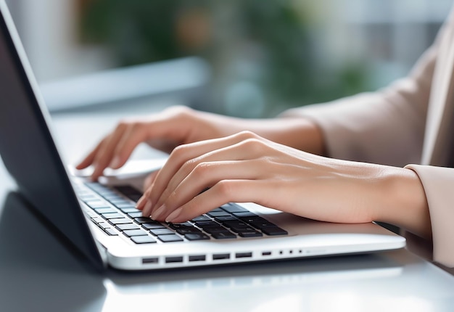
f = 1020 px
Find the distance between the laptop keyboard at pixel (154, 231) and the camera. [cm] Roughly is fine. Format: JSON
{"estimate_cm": 69}
